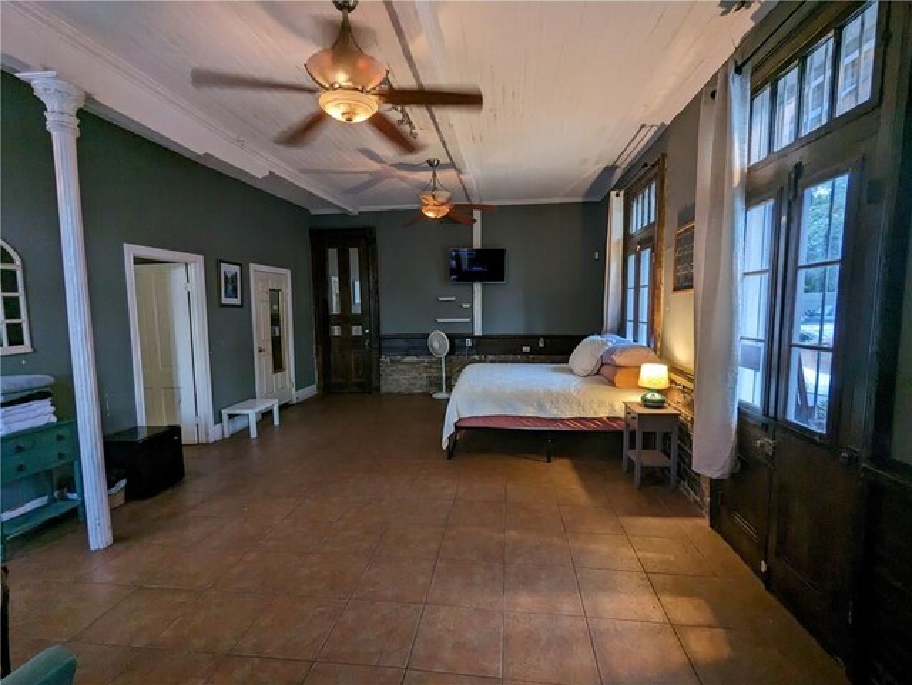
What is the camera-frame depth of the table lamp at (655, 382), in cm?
321.7
